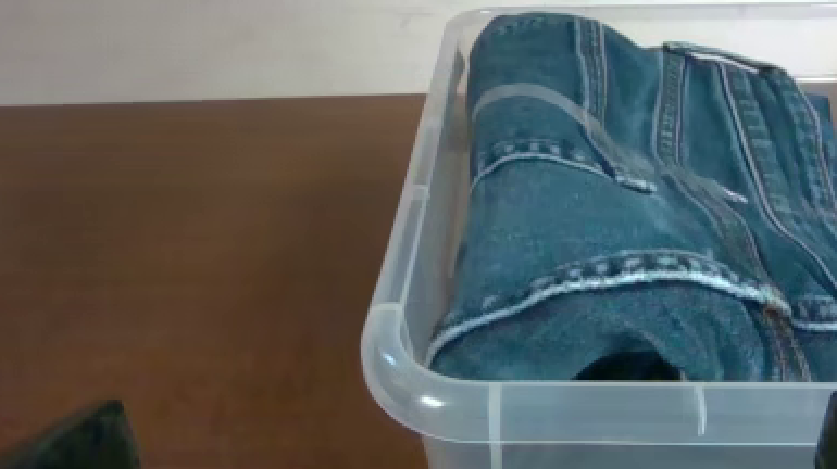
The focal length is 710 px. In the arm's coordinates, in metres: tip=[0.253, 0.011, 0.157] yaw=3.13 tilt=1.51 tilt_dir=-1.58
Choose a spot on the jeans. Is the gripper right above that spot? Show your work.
Jeans: at (655, 205)
Where the gripper would land: below the image
Error right in the image ~ 0.052 m
Error up in the image ~ 0.118 m
Image right, in the arm's axes = (cos(yaw), sin(yaw)) = (cos(3.13), sin(3.13)) = (-1.000, 0.012)
Image up, in the arm's axes = (-sin(yaw), cos(yaw)) = (-0.012, -1.000)
Move = error right * image right + error up * image up = 0.052 * (-1.000, 0.012) + 0.118 * (-0.012, -1.000) = (-0.053, -0.117) m
Target = tip + move = (0.253, 0.011) + (-0.053, -0.117) = (0.200, -0.106) m
Distance to move = sqrt((-0.053)**2 + (-0.117)**2) = 0.128 m
Lined up (within 0.02 m)? 0.128 >= 0.02, so no
